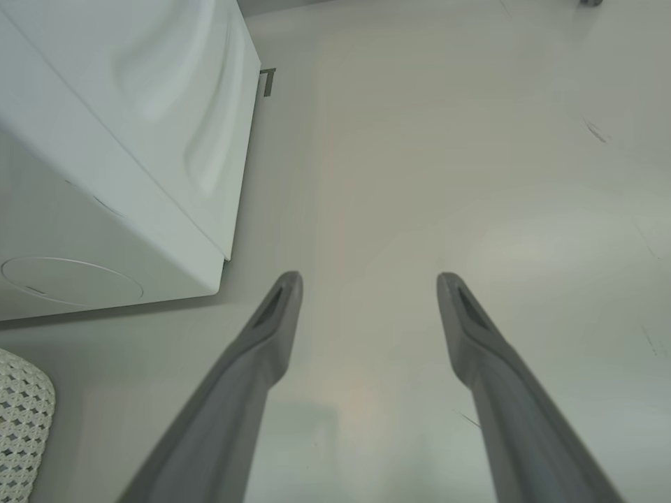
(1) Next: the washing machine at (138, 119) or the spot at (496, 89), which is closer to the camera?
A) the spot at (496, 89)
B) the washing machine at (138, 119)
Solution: B
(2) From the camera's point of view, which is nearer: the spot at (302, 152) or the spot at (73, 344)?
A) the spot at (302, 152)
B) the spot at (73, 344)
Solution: B
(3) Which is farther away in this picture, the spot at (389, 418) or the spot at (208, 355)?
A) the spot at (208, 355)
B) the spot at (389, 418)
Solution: A
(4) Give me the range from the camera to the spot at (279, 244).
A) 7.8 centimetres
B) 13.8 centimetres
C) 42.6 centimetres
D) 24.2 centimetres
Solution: C
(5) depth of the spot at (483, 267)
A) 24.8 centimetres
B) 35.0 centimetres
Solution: B
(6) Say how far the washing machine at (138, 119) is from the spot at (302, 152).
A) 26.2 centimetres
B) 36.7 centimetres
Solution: A
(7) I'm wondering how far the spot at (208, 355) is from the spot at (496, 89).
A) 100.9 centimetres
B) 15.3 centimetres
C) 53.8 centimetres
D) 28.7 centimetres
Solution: C
